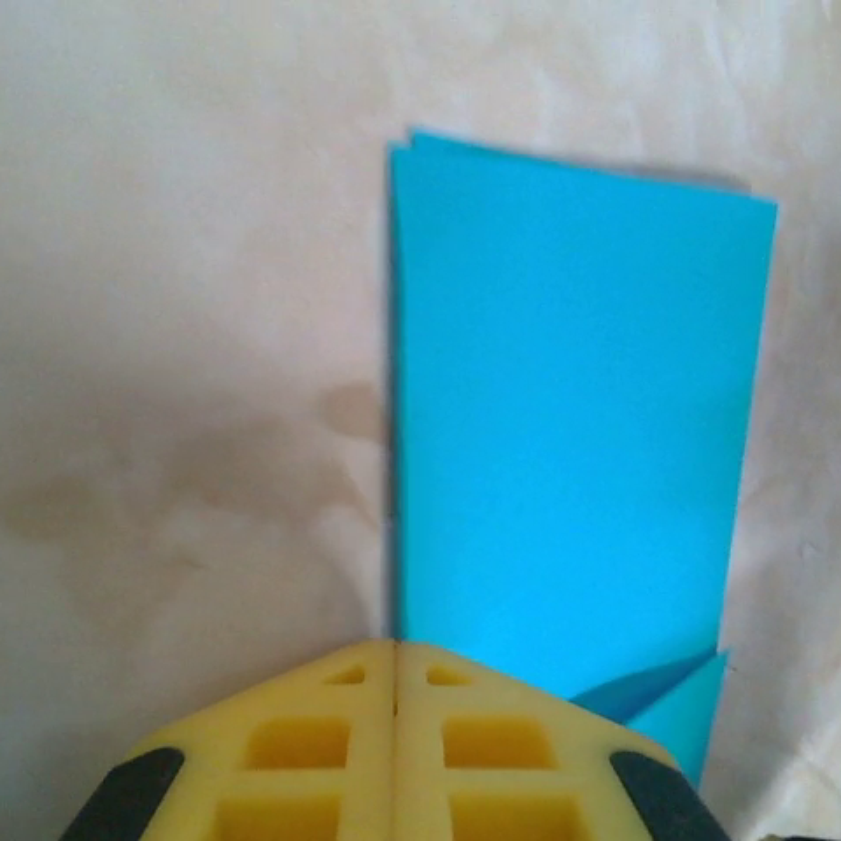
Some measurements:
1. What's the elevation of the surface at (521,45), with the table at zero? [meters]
It's 0.00 m up.
